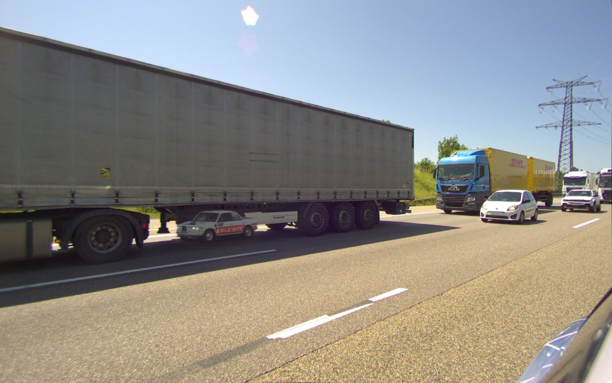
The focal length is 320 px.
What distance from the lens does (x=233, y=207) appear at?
849cm

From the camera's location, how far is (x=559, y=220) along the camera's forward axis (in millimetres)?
15095

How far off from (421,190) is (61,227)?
114 feet

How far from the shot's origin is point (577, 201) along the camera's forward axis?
70.3 ft

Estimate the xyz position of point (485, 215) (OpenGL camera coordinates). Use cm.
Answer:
(839, -120, -1449)

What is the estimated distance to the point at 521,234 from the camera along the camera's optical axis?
33.2 feet

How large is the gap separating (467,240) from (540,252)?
5.92 feet

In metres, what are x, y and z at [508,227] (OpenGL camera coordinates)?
(7.97, -1.47, -12.18)

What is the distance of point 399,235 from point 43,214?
29.5 ft

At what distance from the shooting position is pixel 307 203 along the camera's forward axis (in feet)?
31.8

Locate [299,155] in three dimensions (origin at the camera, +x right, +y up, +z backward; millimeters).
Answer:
(-62, 900, -9289)

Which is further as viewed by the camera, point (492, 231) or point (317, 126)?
point (492, 231)

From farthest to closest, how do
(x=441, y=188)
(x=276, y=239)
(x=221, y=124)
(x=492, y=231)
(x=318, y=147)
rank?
(x=441, y=188) > (x=492, y=231) > (x=318, y=147) > (x=276, y=239) > (x=221, y=124)

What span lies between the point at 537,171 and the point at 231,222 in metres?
27.0

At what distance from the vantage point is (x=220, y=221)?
777 cm

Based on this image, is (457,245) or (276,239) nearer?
(457,245)

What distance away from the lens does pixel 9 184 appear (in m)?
5.22

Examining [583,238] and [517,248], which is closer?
[517,248]

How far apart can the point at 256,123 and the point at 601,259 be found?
830 centimetres

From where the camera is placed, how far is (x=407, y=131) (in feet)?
42.7

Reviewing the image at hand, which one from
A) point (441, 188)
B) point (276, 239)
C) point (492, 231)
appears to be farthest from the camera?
point (441, 188)

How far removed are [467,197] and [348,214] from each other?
10.8 metres

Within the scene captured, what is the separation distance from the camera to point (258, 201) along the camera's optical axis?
8419 millimetres
